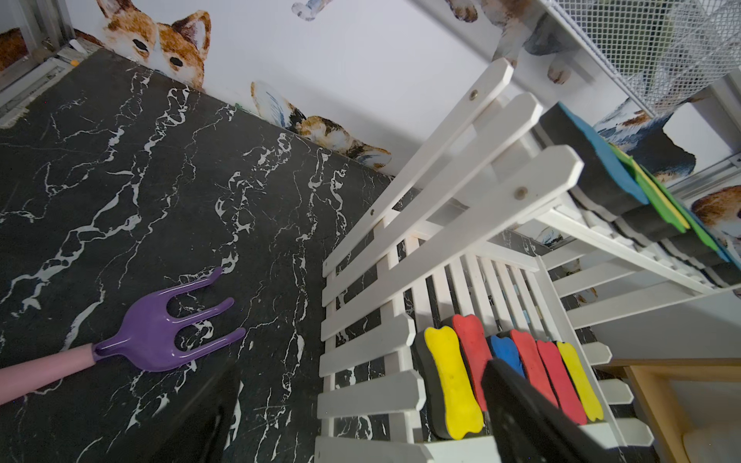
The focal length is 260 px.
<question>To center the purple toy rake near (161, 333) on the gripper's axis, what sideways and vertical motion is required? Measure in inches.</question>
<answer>In gripper coordinates, pointing the fingers straight at the purple toy rake near (161, 333) calls for a shift of 7.3 inches to the left and 4.1 inches down.</answer>
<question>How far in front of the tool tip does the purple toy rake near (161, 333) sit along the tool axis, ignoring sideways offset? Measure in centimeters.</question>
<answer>Along the tool axis, the purple toy rake near (161, 333) sits beyond the tool tip by 11.0 centimeters.</answer>
